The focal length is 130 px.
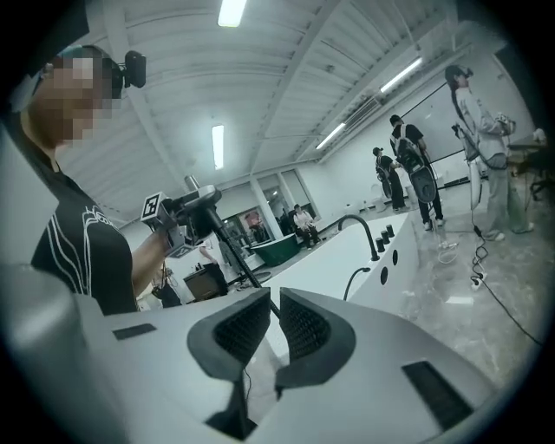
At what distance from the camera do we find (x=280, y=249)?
3.126 meters

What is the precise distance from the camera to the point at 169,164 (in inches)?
65.72

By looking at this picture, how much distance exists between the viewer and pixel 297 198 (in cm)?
436.5

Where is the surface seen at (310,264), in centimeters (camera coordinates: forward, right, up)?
(117.5, 32.5, -39.6)

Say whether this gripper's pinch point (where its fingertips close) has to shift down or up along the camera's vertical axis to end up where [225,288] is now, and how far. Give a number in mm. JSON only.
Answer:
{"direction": "down", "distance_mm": 1486}

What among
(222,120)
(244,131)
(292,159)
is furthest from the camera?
(292,159)

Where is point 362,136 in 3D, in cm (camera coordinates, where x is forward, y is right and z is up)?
(313.8, 260.8, 262.1)

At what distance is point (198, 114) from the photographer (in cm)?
132.8

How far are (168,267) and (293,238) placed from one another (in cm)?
327.1

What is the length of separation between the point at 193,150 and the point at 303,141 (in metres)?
2.933

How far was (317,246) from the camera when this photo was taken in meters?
3.125

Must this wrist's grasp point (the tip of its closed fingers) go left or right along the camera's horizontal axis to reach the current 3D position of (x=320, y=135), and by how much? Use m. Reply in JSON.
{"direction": "right", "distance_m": 1.186}

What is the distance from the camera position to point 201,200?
0.870 feet

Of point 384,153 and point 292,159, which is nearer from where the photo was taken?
point 384,153

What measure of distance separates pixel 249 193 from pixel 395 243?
365.6cm

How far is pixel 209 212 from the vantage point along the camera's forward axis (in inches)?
11.19

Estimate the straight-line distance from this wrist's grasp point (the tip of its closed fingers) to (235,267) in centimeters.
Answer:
314.1

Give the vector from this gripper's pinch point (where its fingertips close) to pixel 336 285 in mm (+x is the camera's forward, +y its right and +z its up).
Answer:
(1032, 589, -561)

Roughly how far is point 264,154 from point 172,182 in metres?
2.342

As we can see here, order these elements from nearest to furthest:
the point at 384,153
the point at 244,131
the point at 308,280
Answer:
the point at 308,280, the point at 244,131, the point at 384,153

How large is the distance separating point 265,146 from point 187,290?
4.023 metres

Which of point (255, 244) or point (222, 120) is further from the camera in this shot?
point (255, 244)

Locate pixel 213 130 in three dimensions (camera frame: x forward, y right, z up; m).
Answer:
(1.447, -0.837, 1.238)

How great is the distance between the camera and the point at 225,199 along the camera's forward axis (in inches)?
138.87

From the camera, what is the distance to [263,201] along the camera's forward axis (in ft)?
12.664

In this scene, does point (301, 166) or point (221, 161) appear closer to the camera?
point (221, 161)

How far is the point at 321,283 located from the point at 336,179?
4.610 meters
